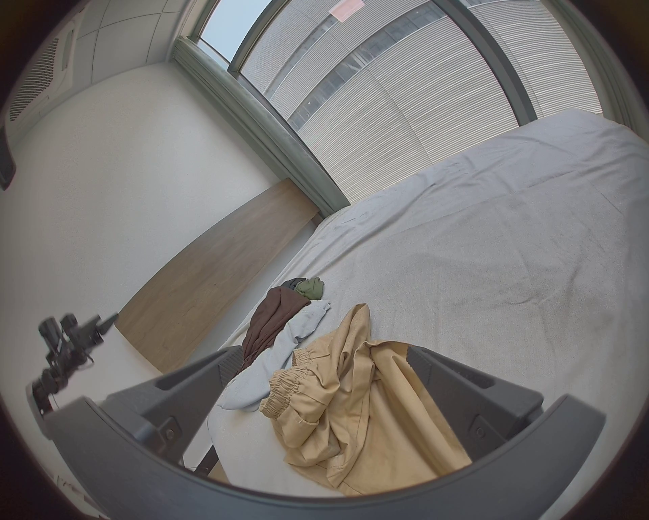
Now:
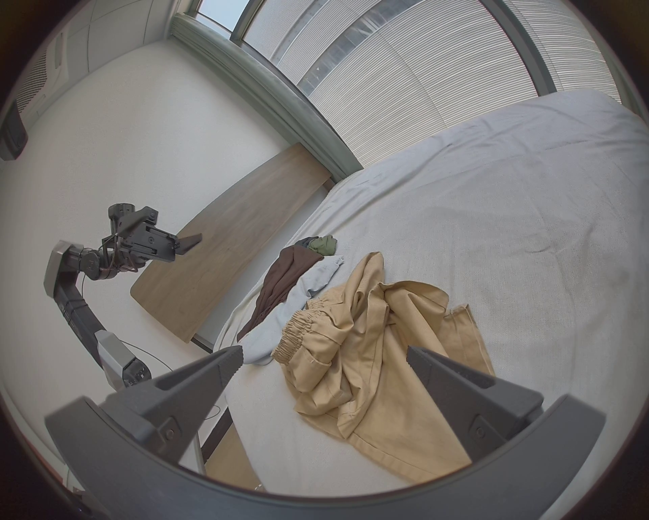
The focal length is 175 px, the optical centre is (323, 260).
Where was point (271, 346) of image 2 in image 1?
[258, 395]
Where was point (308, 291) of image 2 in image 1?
[295, 338]
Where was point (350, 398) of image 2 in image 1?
[338, 452]
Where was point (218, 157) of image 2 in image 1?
[209, 189]
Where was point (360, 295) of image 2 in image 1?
[346, 354]
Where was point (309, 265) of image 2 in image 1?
[296, 310]
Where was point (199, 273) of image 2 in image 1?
[184, 308]
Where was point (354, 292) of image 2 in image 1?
[340, 351]
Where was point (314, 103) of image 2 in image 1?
[304, 138]
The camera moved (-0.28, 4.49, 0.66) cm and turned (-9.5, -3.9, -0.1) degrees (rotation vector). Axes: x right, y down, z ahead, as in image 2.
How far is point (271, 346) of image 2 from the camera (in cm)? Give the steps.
Match in image 1: (258, 395)
Lens distortion: too large to triangulate
Estimated depth ≈ 36.6 cm
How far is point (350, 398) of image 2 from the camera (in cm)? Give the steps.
Match in image 1: (338, 452)
Lens distortion: too large to triangulate
Estimated depth ≈ 18.1 cm
